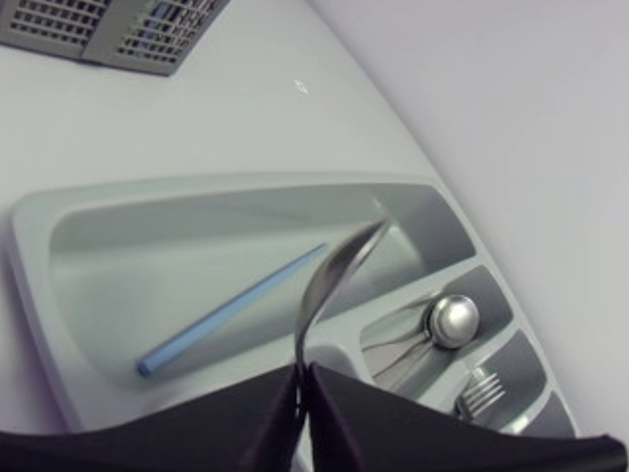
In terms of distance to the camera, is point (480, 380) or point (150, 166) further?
point (480, 380)

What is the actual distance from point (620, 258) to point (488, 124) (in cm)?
28.0

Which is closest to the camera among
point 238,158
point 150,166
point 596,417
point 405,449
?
point 405,449

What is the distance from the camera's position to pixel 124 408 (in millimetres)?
124

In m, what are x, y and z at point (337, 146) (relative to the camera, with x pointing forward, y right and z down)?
(0.450, 0.023, -0.091)

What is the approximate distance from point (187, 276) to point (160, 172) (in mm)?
72

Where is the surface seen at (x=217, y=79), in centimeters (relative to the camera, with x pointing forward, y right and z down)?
(36.1, -8.3, -13.5)

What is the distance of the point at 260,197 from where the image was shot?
0.756 ft

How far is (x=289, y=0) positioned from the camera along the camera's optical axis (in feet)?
2.307

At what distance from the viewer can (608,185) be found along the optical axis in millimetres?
531

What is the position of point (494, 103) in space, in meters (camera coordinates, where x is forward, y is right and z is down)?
(0.621, 0.273, -0.204)

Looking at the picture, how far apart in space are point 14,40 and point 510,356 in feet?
1.476

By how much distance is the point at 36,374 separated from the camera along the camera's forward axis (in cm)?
13.8

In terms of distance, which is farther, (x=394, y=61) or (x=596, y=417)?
(x=394, y=61)

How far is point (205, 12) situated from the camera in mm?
271

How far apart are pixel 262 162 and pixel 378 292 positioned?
0.132 metres

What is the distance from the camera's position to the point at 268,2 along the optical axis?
2.016 ft

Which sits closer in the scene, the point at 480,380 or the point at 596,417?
the point at 480,380

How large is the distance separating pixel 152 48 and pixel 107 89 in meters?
0.045

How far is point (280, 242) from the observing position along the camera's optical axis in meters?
0.284

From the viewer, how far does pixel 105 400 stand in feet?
0.401

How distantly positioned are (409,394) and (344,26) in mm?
689

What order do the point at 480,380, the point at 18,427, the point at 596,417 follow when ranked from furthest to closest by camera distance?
1. the point at 596,417
2. the point at 480,380
3. the point at 18,427
